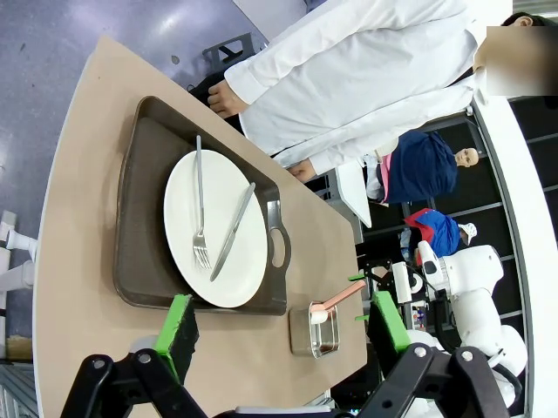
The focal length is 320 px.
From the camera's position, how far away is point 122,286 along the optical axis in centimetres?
33.1

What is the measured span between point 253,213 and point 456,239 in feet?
9.94

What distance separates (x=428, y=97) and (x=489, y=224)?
4.30 meters

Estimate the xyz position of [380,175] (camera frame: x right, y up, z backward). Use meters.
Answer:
(0.780, 0.293, -2.328)

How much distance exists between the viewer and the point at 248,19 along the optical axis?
117.42 inches

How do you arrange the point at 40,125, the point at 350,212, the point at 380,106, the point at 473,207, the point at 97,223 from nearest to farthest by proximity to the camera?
the point at 97,223
the point at 380,106
the point at 40,125
the point at 350,212
the point at 473,207

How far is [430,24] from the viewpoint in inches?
21.21

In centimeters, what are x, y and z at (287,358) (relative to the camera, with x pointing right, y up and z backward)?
(1.9, -30.5, -62.1)

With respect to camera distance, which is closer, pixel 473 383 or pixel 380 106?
pixel 473 383

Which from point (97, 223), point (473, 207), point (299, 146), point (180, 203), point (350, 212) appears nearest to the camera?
point (97, 223)

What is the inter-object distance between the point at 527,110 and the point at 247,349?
530.5 cm

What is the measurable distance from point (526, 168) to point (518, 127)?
670 millimetres

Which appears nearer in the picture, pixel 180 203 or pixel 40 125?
pixel 180 203

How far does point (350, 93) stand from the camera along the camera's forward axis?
2.264ft

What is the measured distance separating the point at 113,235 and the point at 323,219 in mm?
747

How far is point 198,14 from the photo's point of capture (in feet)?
6.98

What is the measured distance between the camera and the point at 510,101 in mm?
3792

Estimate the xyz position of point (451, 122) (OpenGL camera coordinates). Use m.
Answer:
(2.844, 1.508, -4.543)

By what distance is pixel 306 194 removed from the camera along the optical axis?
0.92m

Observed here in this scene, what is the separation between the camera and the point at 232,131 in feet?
2.06

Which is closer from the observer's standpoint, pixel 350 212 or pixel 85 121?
pixel 85 121

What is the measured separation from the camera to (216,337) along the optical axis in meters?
0.46

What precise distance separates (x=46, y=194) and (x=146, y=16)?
6.214 ft
